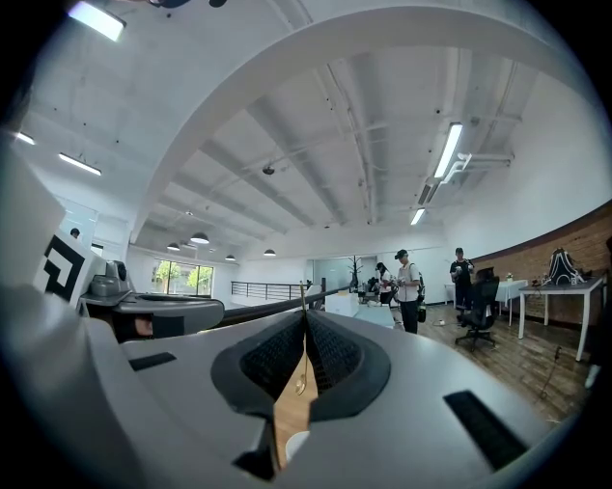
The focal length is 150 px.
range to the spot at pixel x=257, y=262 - 7.5 meters.
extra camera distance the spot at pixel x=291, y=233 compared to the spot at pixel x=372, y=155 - 4.5 meters.
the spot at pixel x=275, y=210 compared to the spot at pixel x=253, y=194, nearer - The spot at pixel x=253, y=194.
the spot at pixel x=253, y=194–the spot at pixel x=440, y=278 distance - 6.6 meters.
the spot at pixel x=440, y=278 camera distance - 3.8 meters.
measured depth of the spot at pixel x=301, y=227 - 6.5 meters.
